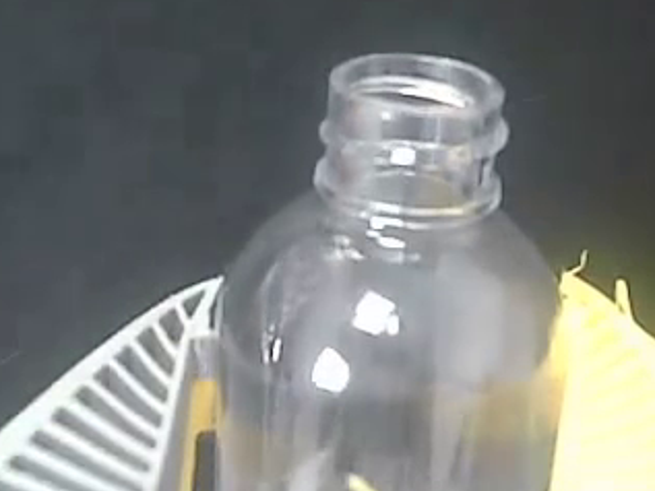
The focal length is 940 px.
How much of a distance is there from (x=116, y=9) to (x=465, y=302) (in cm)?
22.7

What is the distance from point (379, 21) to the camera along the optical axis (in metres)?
0.29

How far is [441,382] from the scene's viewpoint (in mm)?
107

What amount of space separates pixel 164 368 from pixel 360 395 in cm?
2.3

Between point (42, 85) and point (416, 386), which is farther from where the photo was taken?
point (42, 85)

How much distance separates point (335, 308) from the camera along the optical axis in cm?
11.0

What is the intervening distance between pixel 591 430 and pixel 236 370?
4.1 cm

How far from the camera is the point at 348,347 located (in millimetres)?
108

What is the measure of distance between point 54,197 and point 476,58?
14.4 cm

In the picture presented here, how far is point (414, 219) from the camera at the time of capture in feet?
0.37

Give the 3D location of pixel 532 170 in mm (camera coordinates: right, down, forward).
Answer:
(63, -23, 284)

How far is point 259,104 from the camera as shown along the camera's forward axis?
297 mm

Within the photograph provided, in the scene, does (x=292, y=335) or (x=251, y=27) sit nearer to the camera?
(x=292, y=335)

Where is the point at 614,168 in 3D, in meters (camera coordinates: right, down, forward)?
(0.087, -0.023, 0.280)

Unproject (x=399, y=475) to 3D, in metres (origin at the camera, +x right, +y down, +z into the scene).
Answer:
(0.008, 0.026, 0.109)

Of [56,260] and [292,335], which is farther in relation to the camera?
[56,260]

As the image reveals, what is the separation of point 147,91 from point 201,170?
0.03 m

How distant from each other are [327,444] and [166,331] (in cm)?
2.5

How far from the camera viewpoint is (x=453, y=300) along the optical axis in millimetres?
109

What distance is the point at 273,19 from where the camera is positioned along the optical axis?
0.29 m

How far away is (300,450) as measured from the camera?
11.1cm
